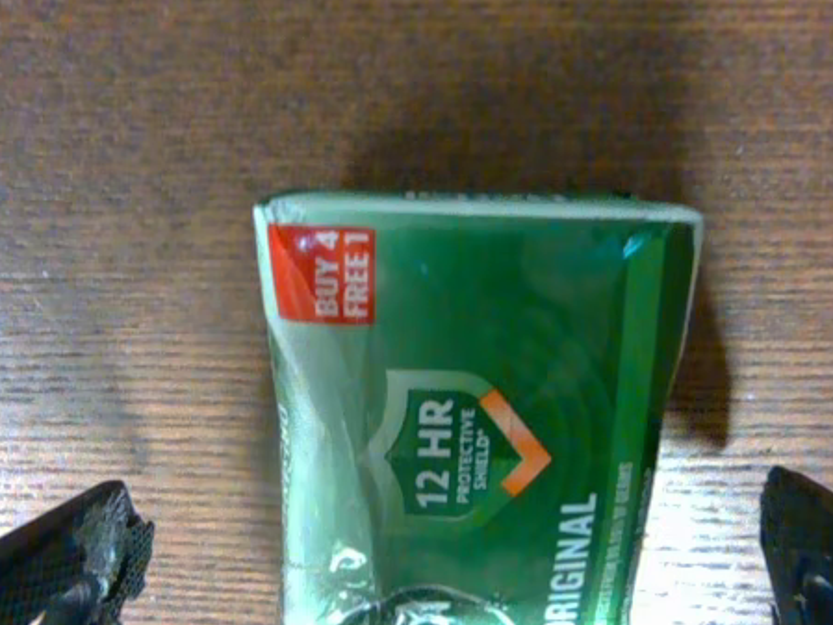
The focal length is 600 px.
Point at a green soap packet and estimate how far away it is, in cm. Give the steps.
Position in the image: (479, 314)
Endpoints: (278, 409), (661, 417)
Size in the image = √((661 − 278)² + (417 − 409)²) = 383 px
Actual size ≈ 4.8 cm
Distance from the camera = focal length × actual size ÷ size in the image = 600 × 4.8 ÷ 383 = 7.5 cm
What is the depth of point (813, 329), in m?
0.102
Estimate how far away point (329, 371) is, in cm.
7.2
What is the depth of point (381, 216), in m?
0.069
